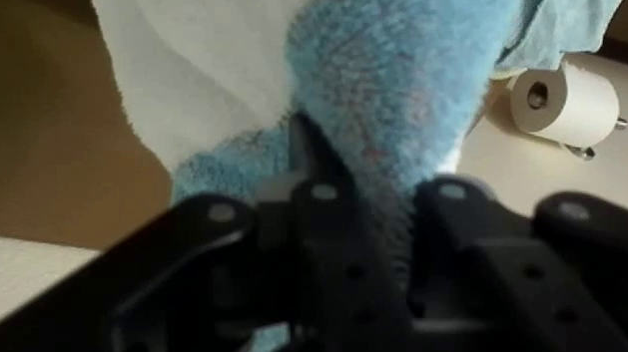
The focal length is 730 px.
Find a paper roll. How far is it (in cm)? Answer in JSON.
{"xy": [562, 98], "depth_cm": 108.1}
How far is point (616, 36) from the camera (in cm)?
168.0
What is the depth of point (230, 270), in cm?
11.8
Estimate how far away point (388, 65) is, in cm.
13.7
